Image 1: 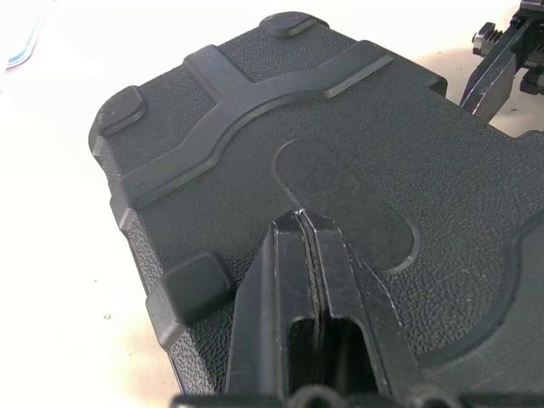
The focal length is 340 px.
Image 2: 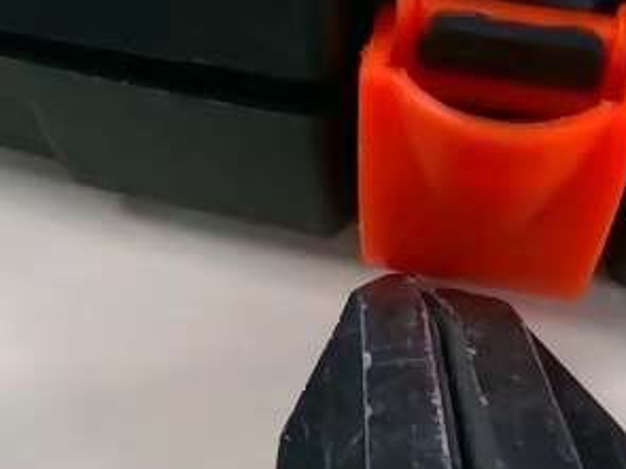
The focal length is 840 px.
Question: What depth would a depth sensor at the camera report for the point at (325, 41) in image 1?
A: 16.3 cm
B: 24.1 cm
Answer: A

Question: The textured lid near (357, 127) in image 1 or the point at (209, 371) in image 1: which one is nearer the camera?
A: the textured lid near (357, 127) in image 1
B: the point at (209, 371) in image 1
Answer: B

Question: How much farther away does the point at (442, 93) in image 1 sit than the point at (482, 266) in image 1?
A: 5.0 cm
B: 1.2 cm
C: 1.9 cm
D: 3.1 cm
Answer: A

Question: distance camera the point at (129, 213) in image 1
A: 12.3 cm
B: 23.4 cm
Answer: A

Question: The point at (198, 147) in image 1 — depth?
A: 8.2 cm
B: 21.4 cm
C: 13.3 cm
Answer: C

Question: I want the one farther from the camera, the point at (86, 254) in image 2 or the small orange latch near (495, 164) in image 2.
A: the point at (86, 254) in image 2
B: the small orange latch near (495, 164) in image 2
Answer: A

